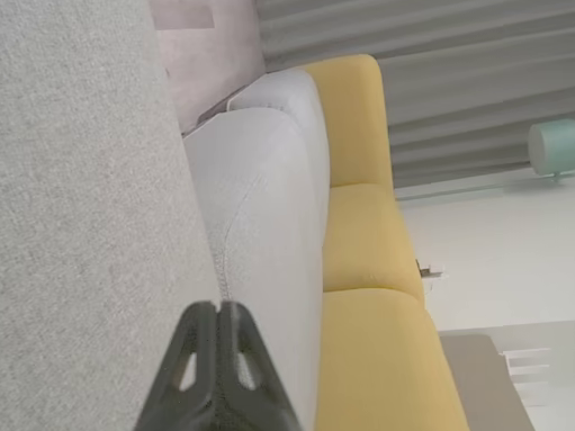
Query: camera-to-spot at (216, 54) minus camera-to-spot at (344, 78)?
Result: -0.54 m
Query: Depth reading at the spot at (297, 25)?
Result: 3.55 m
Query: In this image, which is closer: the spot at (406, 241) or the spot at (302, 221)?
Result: the spot at (302, 221)
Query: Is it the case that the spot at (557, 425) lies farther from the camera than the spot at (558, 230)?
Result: no
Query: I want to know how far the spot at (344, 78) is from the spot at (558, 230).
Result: 1.23 m
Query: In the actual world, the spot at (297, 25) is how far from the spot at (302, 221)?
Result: 2.63 m
